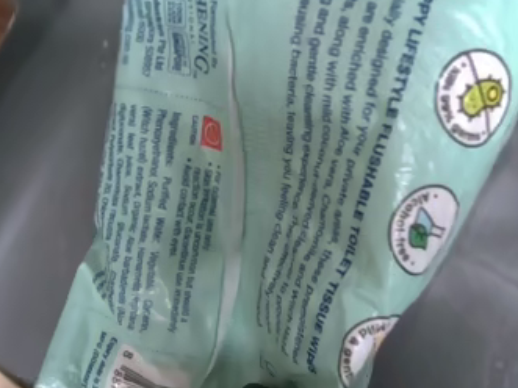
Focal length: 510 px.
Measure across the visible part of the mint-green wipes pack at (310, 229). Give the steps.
Physical size ≈ 6.2 cm
Endpoints: (100, 181), (443, 260)
Apparent size = √((443 - 100)² + (260 - 181)²) = 352 px
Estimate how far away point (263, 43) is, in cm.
7.5
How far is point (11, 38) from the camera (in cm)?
10.0
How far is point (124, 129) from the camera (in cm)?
8.9
